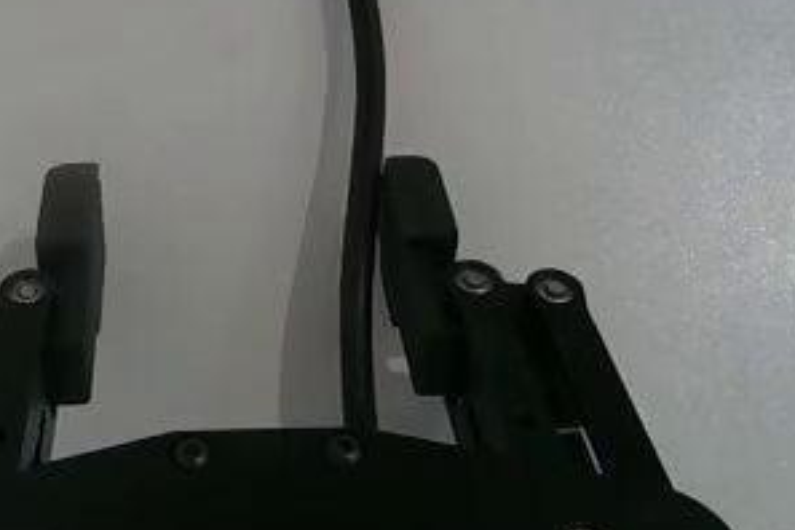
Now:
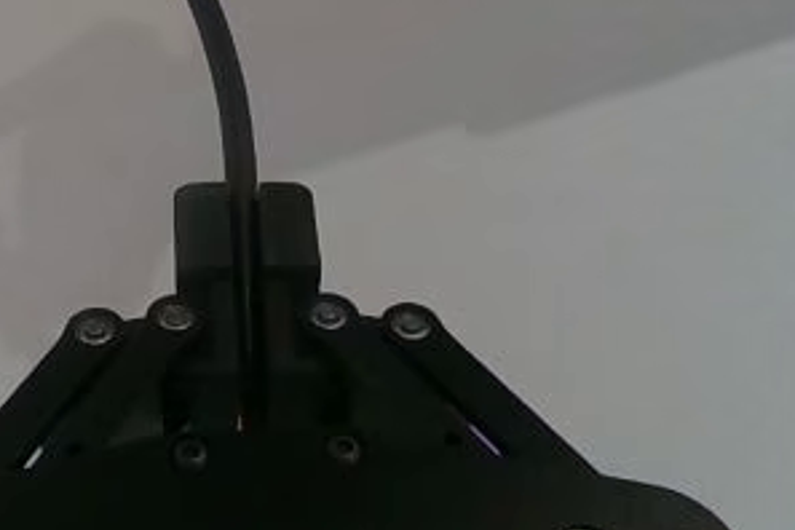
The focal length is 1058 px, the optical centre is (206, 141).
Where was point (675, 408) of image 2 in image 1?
[461, 115]
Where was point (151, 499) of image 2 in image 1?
on the gripper
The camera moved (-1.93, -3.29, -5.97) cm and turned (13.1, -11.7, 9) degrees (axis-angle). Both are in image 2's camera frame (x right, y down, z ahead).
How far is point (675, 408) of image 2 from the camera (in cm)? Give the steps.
In image 1: (461, 115)
Lens distortion: small
With the camera's turn undone = (461, 115) rotated by (-13.1, 11.7, -9) degrees = (724, 305)
Disparity in y = 305 - 408 = -103 px
Pixels from centre = 305 - 141 = 164 px
Depth = (focal length * move down - pixels from centre * move ahead) / disparity = (1058 * (-3.29) - 164 * (-5.97)) / (-103) = (-3480.82 - (-979.08)) / (-103) = -2501.74 / (-103) = 24.3 cm
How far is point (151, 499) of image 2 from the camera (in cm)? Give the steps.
In image 1: it moves with the camera, so can't triangulate
Depth ≈ 11.0 cm
